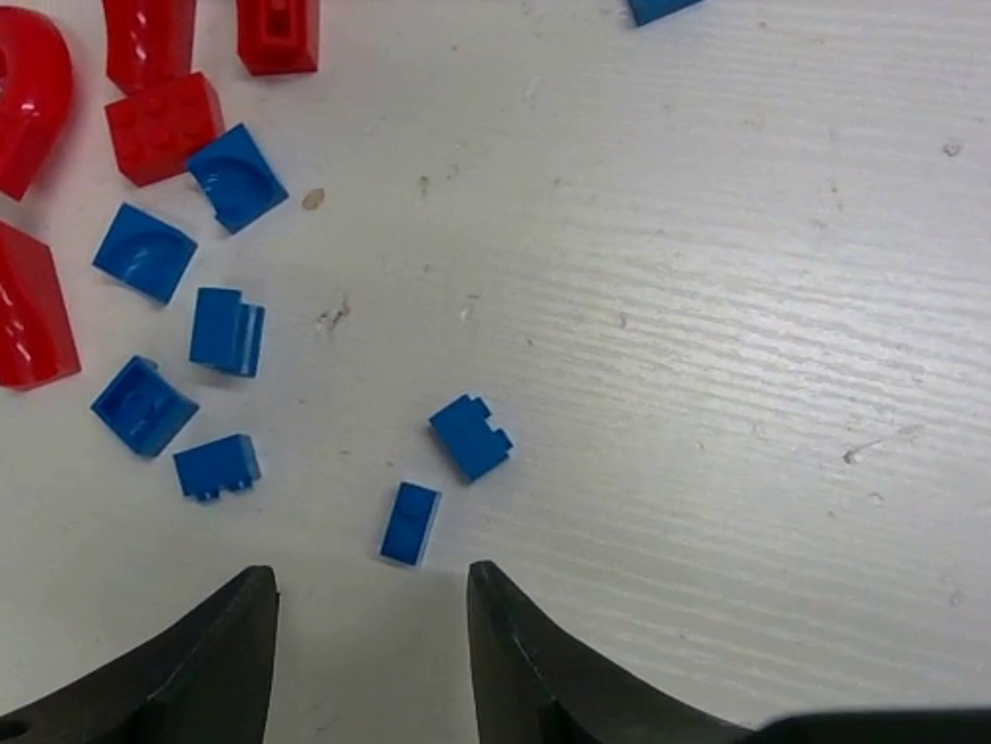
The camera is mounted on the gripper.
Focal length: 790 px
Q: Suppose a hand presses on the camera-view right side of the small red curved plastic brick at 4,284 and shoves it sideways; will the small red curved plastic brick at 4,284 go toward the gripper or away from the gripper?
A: away from the gripper
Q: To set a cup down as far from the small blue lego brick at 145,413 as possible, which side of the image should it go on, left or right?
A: right
